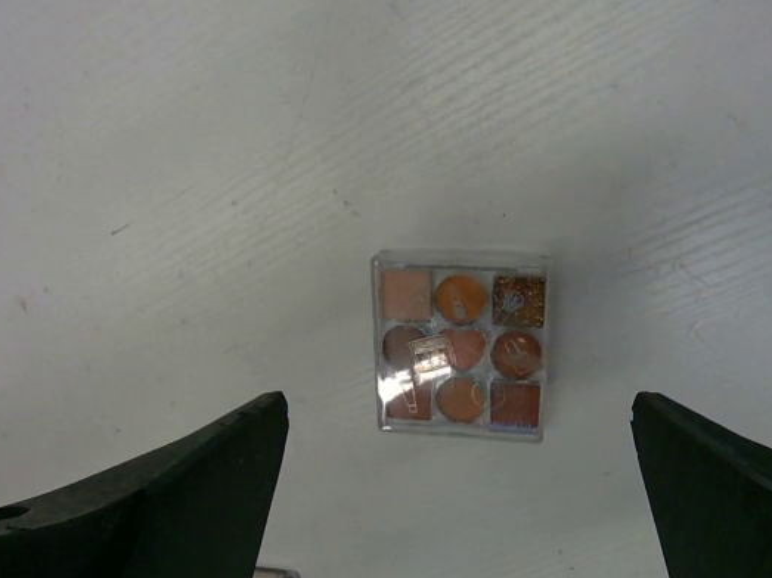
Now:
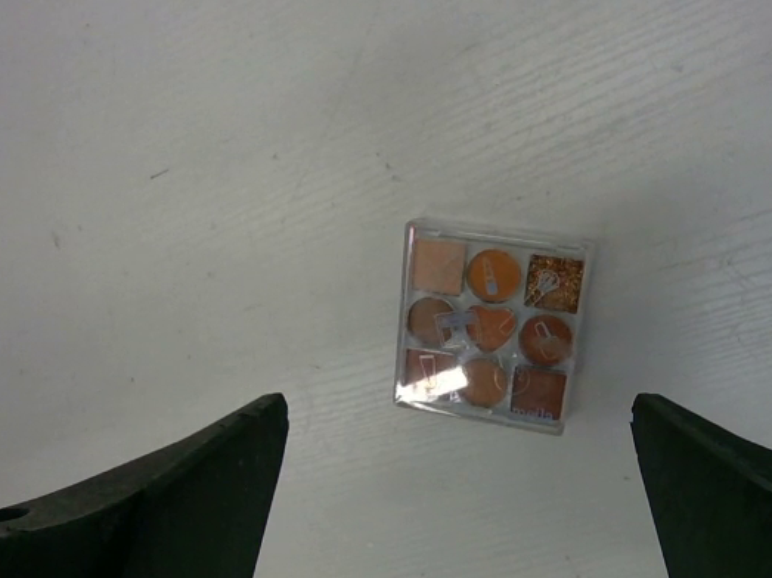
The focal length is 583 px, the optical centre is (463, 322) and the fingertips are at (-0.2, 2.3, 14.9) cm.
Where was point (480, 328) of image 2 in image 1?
[453, 350]
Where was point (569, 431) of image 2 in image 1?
[547, 437]
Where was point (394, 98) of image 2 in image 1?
[345, 136]
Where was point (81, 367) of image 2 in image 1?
[65, 423]
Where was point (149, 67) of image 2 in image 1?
[96, 125]
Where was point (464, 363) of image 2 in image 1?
[441, 384]
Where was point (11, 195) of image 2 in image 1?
out of view
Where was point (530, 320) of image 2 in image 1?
[500, 338]
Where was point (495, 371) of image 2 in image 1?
[472, 388]
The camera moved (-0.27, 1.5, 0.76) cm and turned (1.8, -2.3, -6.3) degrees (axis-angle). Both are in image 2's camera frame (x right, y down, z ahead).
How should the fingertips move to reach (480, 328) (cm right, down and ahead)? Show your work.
In image 1: (453, 350)
Lens distortion: small
Corrected for the turn = (453, 350) rotated by (-1.8, 2.3, 6.3) degrees = (472, 368)
Disparity in y = 368 - 328 = 40 px
Pixels from centre = 368 - 322 = 46 px
Depth = (focal length * move down - pixels from centre * move ahead) / disparity = (583 * 1.5 - 46 * 0.76) / 40 = (874.5 - 34.96) / 40 = 839.54 / 40 = 21.0 cm
Right of the camera = (x - centre x) * depth / focal length = (480 - 463) * 21.0 / 583 = 0.6 cm
Down from the camera = (y - centre y) * depth / focal length = (328 - 322) * 21.0 / 583 = 0.2 cm
From the fingertips = (right, down, depth) - fingertips = (0.6, 0.2, 21.0) - (-0.2, 2.3, 14.9) = (0.8, -2.1, 6.1) cm
Is that point where the fingertips would close? no
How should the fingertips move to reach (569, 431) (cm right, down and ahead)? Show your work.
In image 1: (547, 437)
Lens distortion: small
Corrected for the turn = (547, 437) rotated by (-1.8, 2.3, 6.3) degrees = (557, 467)
Disparity in y = 467 - 431 = 36 px
Pixels from centre = 467 - 322 = 145 px
Depth = (focal length * move down - pixels from centre * move ahead) / disparity = (583 * 1.5 - 145 * 0.76) / 36 = (874.5 - 110.2) / 36 = 764.3 / 36 = 21.2 cm
Right of the camera = (x - centre x) * depth / focal length = (569 - 463) * 21.2 / 583 = 3.9 cm
Down from the camera = (y - centre y) * depth / focal length = (431 - 322) * 21.2 / 583 = 4.0 cm
From the fingertips = (right, down, depth) - fingertips = (3.9, 4.0, 21.2) - (-0.2, 2.3, 14.9) = (4.1, 1.7, 6.3) cm
Is that point where the fingertips would close? no
